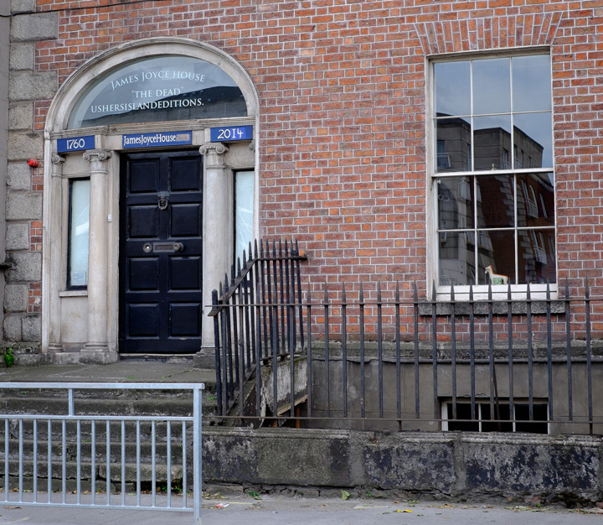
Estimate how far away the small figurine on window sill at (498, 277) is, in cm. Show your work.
Edges: (485, 268), (507, 283)
Actual span ≈ 27.8 cm
Span in the image = √((507 − 485)² + (283 − 268)²) = 27 px
Focal length ≈ 740 px
Depth = focal length × actual span / span in the image = 740 × 27.8 / 27 = 761.9 cm
